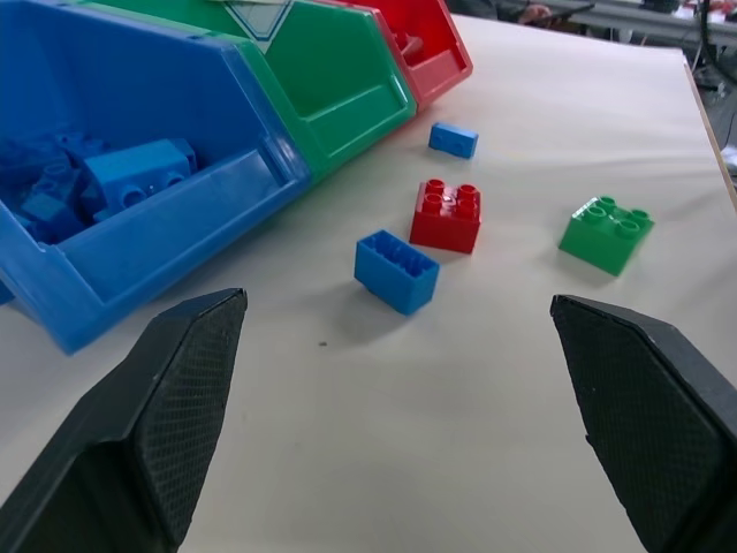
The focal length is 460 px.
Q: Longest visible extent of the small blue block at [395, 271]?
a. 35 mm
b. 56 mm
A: a.
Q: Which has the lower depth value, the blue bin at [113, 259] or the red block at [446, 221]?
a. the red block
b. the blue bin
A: b.
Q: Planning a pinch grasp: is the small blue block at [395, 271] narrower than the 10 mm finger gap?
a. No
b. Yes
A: a.
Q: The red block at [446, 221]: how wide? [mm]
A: 30 mm
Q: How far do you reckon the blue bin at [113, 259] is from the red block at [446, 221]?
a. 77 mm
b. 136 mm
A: b.
